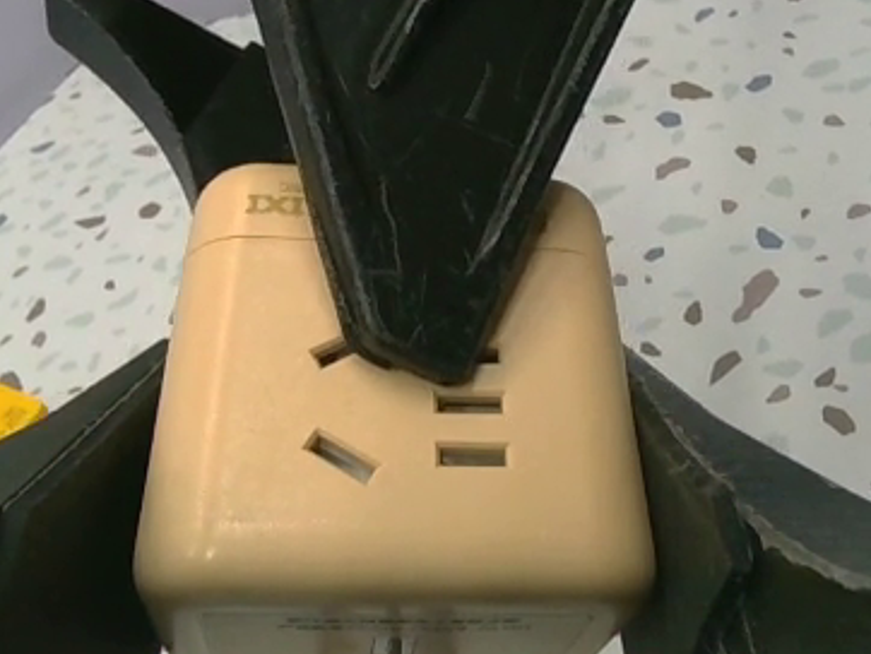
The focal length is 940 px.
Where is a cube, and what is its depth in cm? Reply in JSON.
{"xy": [386, 547], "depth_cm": 9.5}
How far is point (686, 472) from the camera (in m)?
0.094
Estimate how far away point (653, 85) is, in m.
0.526
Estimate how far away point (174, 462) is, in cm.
10.0
